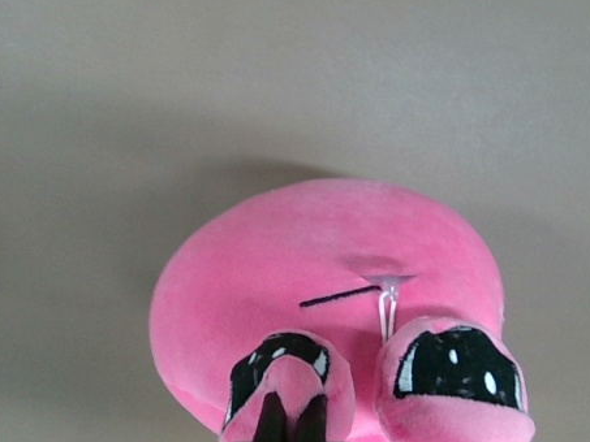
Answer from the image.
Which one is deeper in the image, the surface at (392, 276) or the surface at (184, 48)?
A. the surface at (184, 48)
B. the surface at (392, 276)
A. the surface at (184, 48)
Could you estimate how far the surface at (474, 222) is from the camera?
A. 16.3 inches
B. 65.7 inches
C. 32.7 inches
A. 16.3 inches
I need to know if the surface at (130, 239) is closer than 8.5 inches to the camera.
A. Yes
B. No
B. No
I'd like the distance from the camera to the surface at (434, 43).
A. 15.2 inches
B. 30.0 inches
A. 15.2 inches
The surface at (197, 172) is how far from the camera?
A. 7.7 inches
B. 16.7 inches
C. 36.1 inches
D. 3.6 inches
B. 16.7 inches
